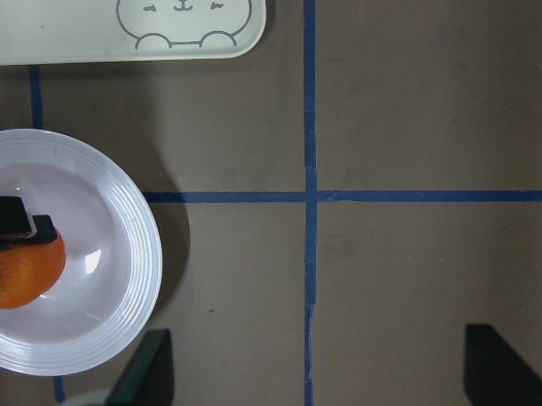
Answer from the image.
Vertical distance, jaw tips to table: 27.5 centimetres.
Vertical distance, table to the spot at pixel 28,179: 1.9 centimetres.
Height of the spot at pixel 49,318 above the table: 1.5 centimetres.
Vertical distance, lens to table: 42.4 centimetres.
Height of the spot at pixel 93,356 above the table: 2.7 centimetres.
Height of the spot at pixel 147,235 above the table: 3.1 centimetres.
